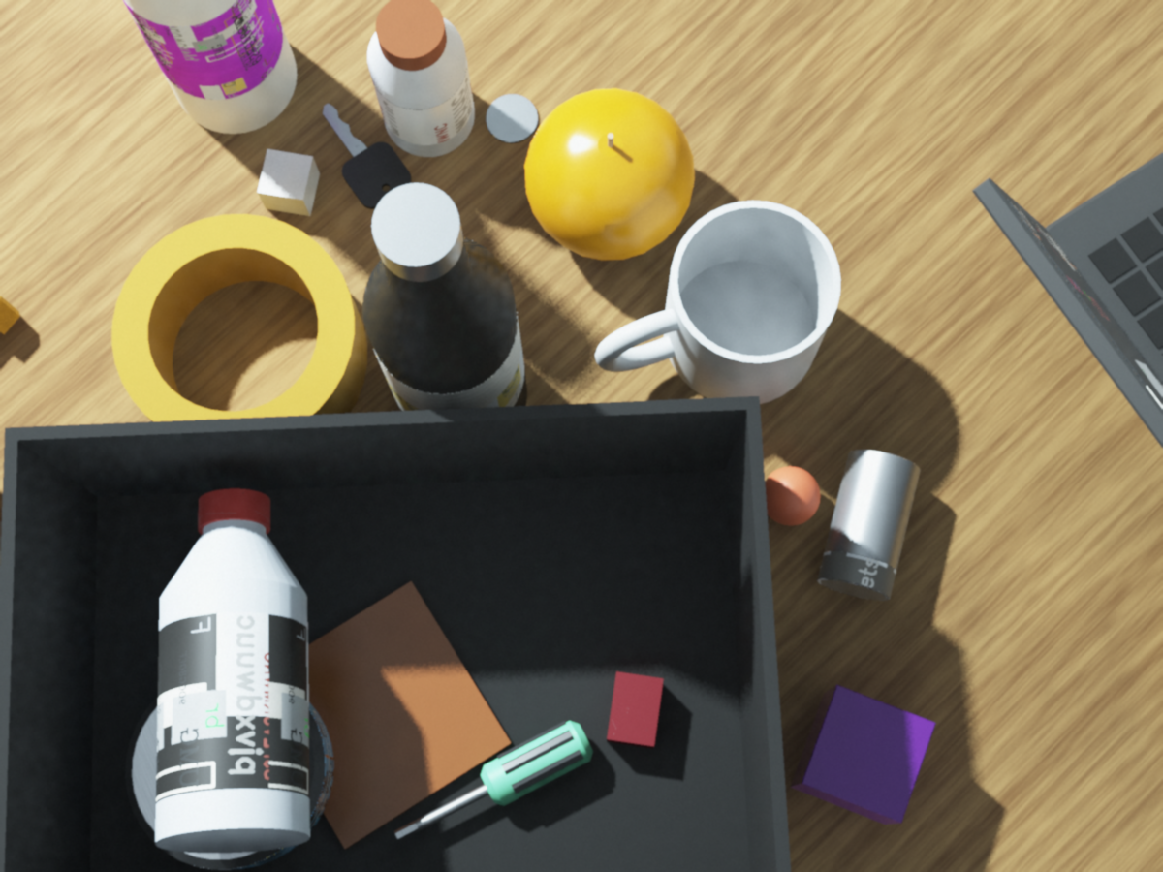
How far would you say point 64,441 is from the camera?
710 mm

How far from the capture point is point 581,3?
877 mm

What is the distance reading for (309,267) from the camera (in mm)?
796

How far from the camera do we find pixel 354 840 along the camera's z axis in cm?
77.8

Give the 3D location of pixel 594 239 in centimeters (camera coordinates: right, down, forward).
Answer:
(0.6, -8.8, 79.7)

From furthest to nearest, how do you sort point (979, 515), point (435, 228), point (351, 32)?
point (351, 32) → point (979, 515) → point (435, 228)

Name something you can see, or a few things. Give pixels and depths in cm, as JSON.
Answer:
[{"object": "bottle", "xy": [440, 309], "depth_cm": 65.2}, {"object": "ball", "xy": [791, 495], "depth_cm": 79.3}]

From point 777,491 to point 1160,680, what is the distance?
19.3cm

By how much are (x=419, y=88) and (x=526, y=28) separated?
106 mm

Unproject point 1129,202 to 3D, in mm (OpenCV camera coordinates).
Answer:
(259, -110, 839)

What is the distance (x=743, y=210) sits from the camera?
775 millimetres

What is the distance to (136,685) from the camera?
79.9 cm

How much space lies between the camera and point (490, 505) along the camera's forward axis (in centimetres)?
81.7

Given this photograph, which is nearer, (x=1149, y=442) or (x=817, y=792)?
(x=817, y=792)

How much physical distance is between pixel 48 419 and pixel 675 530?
0.974 ft

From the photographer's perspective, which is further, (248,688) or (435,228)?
(248,688)

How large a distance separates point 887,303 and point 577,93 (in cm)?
18.2

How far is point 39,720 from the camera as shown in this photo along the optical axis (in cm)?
71.7
